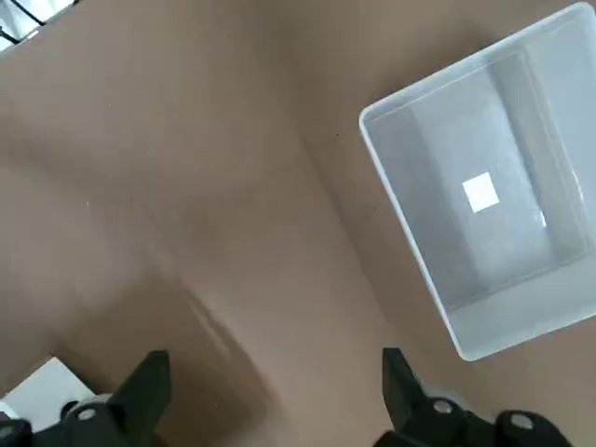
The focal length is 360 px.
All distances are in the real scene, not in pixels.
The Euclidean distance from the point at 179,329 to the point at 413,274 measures 0.36 m.
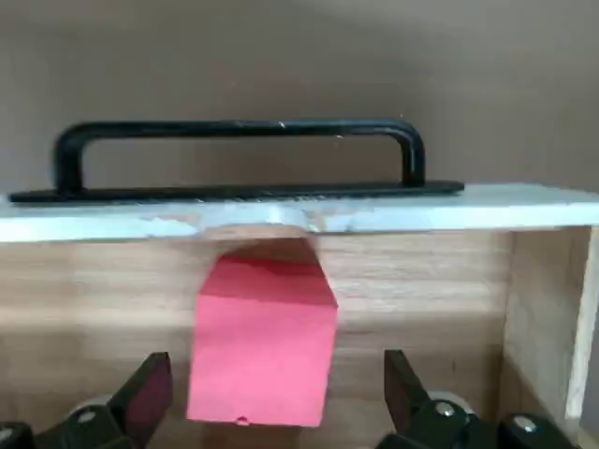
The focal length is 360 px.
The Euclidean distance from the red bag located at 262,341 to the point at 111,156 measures 0.24 m.
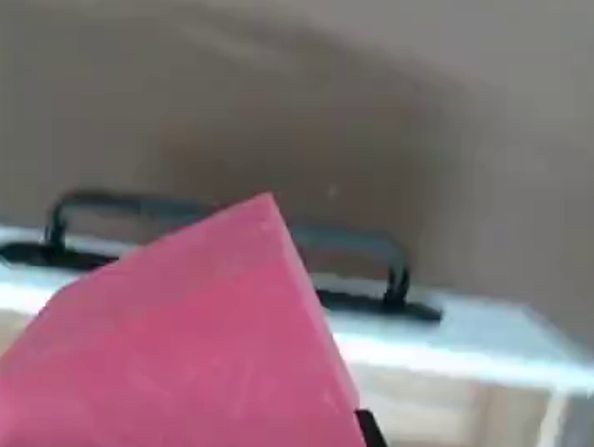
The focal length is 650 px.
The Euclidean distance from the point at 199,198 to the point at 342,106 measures 0.11 m.
